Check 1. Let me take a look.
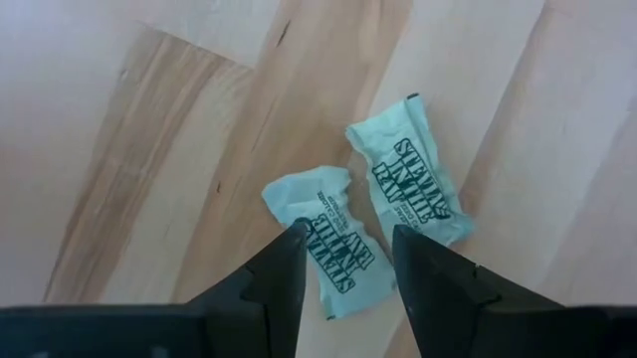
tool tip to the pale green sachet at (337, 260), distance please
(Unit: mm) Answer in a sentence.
The gap is 13 mm.

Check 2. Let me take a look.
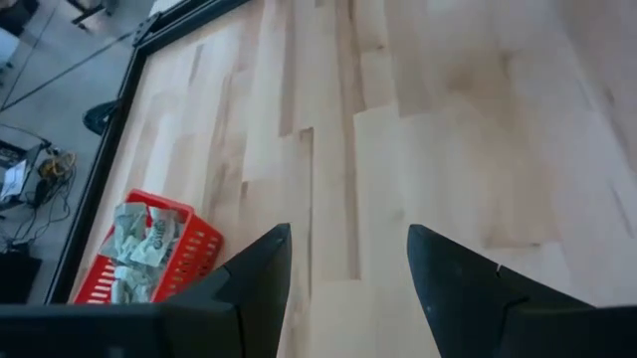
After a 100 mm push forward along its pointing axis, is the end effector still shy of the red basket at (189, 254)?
yes

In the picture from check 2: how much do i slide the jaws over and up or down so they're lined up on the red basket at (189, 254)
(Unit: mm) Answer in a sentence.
Move 128 mm to the left and 103 mm down.

